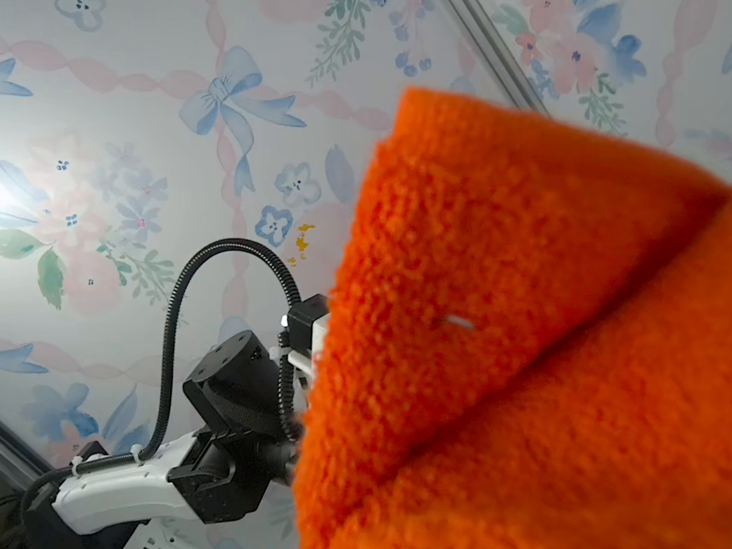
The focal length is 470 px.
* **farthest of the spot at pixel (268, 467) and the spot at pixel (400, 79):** the spot at pixel (400, 79)
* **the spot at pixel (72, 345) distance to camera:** 745 millimetres
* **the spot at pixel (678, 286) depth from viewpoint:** 61 millimetres
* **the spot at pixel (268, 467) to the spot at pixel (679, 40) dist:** 646 millimetres
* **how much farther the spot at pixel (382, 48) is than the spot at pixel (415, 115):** 750 millimetres
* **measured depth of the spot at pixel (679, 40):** 582 millimetres
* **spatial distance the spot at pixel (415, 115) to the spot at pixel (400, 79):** 818 millimetres
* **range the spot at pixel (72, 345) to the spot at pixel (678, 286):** 859 millimetres
